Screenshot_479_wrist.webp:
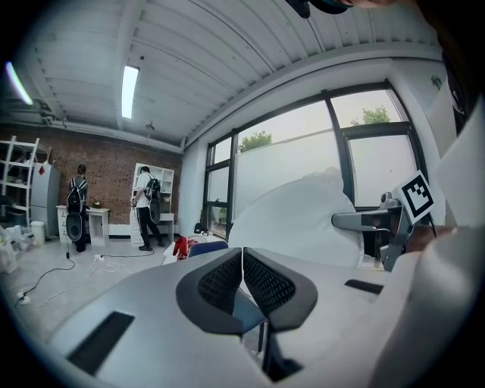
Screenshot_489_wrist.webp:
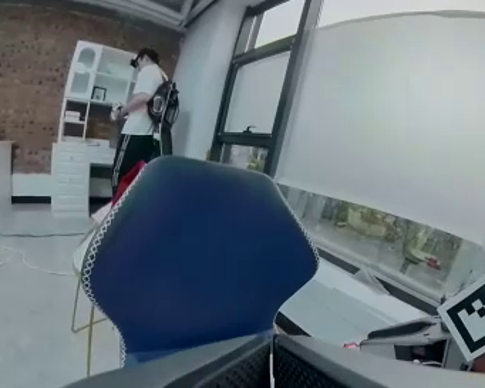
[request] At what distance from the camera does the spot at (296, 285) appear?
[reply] 0.47 meters
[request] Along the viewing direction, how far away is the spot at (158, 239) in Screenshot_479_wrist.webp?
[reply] 2.42 meters
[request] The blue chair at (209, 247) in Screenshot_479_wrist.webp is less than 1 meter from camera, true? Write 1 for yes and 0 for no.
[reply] 1
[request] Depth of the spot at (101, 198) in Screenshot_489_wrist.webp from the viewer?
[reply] 2.83 meters
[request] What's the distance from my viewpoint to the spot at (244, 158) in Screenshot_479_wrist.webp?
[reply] 2.13 meters
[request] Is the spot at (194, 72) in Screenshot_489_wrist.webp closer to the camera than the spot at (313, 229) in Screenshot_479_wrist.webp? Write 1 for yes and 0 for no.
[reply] 0
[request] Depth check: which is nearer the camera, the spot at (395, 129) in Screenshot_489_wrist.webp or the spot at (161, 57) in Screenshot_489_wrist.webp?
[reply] the spot at (395, 129) in Screenshot_489_wrist.webp
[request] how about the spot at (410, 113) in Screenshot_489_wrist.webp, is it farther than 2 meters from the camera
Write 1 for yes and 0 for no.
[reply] 0
